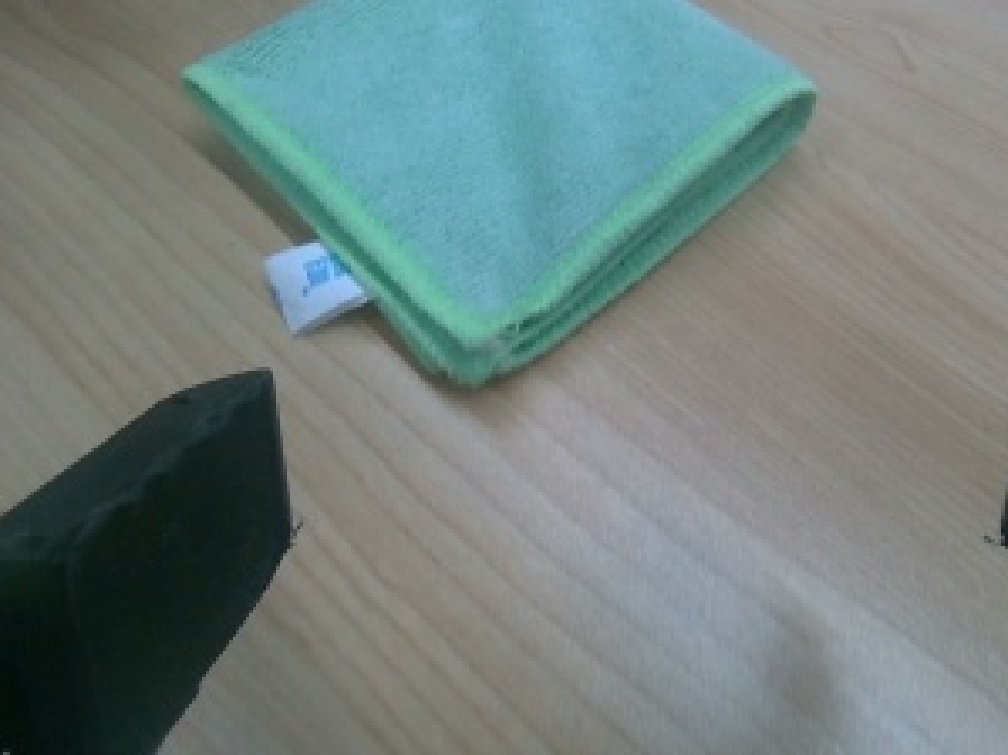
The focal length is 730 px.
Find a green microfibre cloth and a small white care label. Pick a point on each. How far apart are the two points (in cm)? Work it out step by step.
Green microfibre cloth: pixel (504, 116), depth ≈ 18.3 cm
Small white care label: pixel (318, 291), depth ≈ 17.2 cm
Gap across the image ≈ 6.2 cm
Depth gap = 18.3 - 17.2 = 1.1 cm
Straight-line distance = sqrt(gap across the image^2 + depth gap^2) = sqrt(6.2^2 + 1.1^2) = 6.3 cm
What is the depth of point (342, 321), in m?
0.179
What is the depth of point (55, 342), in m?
0.178
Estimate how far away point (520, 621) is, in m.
0.142
